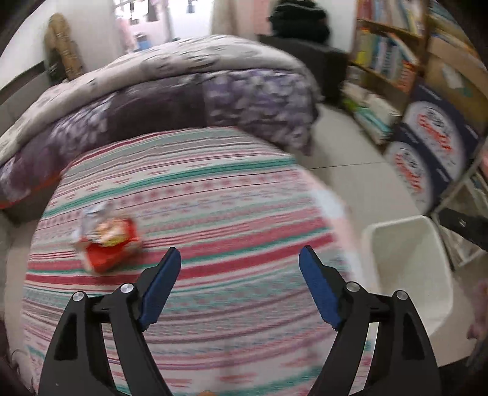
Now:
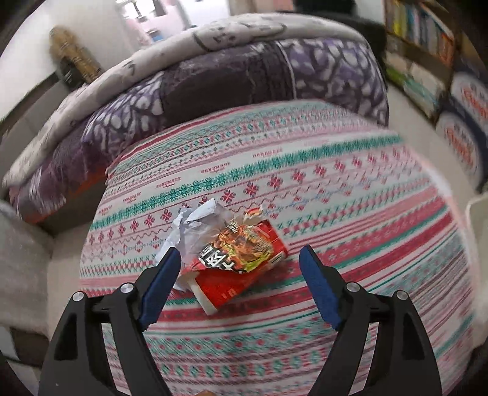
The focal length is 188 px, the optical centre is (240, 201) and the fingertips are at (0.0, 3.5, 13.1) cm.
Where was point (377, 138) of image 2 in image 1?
[265, 161]
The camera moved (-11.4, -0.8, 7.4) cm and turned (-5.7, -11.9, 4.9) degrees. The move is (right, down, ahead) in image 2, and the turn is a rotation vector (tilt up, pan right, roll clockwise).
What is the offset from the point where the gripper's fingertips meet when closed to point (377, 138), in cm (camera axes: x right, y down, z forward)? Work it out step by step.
Match in image 1: (265, 161)
Lens distortion: too large to triangulate
Estimated depth ≈ 21.8 cm
Right of the camera ≈ 20.9 cm
Down from the camera ≈ -9.6 cm
From the fingertips = (right, down, depth) − fingertips = (20.9, -9.6, 21.8) − (0.0, 3.5, 13.1) = (20.9, -13.1, 8.7) cm
Is that point where the fingertips would close? no
